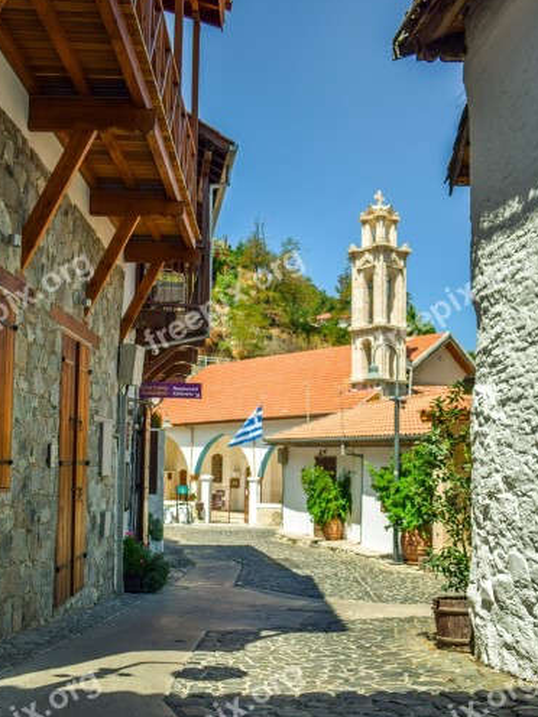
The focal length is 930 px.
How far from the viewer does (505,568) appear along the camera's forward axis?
22.5ft

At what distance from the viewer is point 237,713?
17.5 ft

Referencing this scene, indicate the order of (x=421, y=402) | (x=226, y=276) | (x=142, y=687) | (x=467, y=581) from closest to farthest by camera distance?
(x=142, y=687)
(x=467, y=581)
(x=421, y=402)
(x=226, y=276)

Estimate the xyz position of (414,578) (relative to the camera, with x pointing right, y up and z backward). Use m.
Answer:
(2.60, -3.94, -16.61)

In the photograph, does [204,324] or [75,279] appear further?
[204,324]

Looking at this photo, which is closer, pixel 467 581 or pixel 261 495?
pixel 467 581

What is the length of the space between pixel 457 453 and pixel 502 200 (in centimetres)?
340

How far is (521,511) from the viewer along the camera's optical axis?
6648 mm

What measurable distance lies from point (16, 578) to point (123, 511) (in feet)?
15.4

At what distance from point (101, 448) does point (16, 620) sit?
350 cm

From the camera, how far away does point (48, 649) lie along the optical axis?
260 inches

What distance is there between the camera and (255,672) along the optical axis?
6.52 metres

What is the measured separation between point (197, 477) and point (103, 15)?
32.5 metres

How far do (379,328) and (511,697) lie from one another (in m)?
27.3

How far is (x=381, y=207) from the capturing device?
31.5 metres

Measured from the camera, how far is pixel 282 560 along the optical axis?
1950 centimetres

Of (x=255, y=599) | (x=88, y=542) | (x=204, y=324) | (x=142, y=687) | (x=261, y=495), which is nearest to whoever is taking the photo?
(x=142, y=687)

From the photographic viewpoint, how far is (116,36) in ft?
19.0

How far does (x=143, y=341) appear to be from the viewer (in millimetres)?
14764

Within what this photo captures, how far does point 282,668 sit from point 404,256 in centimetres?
2720

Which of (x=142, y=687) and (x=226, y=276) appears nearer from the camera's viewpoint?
(x=142, y=687)

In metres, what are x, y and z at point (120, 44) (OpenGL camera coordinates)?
(-0.95, 2.01, -5.90)

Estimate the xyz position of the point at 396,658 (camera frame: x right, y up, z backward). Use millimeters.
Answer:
(1003, -2353, -7282)
